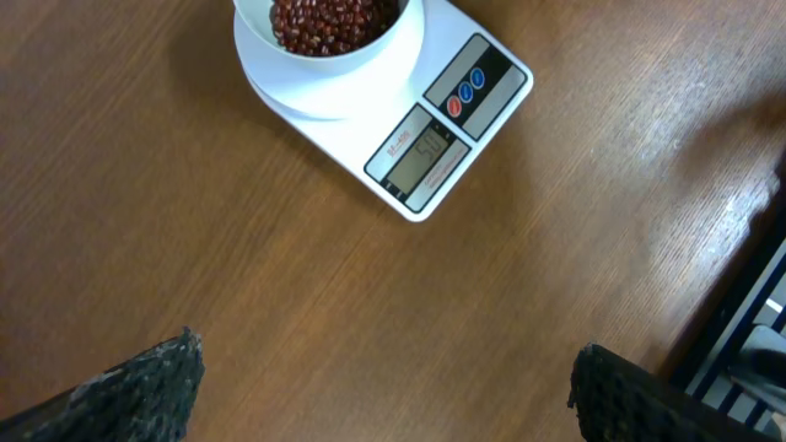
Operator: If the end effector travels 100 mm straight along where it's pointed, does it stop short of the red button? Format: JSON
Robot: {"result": true}
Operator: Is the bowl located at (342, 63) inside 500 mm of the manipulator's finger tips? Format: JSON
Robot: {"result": true}
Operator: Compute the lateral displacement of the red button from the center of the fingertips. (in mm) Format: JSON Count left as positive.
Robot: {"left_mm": -48}
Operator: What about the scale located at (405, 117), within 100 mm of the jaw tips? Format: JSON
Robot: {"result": false}
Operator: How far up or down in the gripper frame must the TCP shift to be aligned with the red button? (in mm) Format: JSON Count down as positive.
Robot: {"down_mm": -18}
